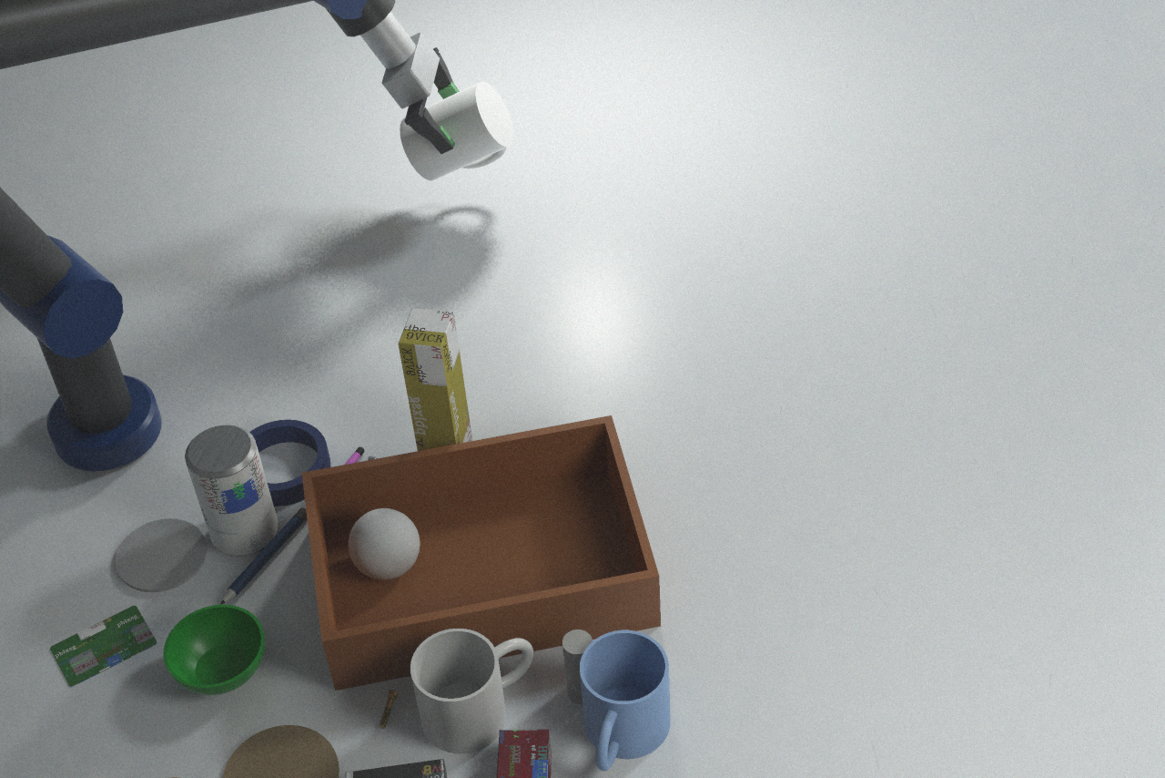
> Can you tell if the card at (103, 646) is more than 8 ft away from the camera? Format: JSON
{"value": false}
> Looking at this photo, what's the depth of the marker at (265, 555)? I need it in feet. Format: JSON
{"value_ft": 5.4}
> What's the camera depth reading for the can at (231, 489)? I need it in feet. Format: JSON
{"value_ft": 5.2}
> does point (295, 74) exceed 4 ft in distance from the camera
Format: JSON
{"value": true}
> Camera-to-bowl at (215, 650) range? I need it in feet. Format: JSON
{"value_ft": 5.2}
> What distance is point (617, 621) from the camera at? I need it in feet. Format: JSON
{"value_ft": 5.1}
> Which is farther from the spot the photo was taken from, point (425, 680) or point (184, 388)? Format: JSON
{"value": "point (184, 388)"}
